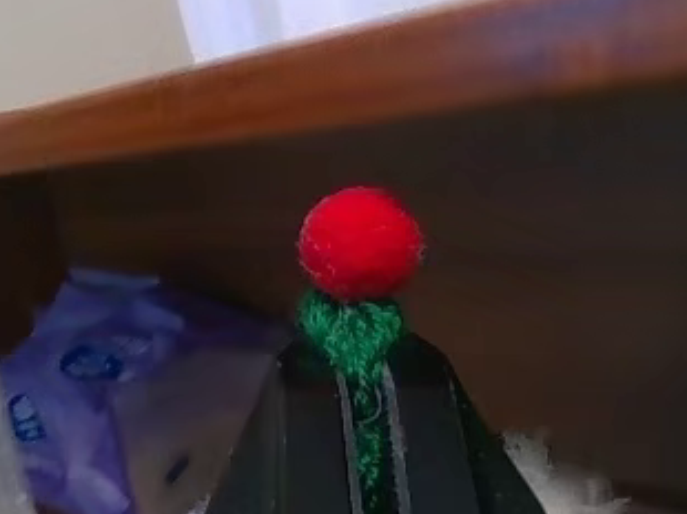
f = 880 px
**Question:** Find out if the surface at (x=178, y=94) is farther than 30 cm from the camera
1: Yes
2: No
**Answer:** 2

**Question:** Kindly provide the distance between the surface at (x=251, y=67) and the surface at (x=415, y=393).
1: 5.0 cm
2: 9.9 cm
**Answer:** 1

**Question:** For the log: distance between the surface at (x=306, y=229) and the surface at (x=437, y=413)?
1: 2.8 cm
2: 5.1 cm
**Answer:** 1

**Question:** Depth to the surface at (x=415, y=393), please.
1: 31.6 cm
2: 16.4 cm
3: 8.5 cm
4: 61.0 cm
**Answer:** 3

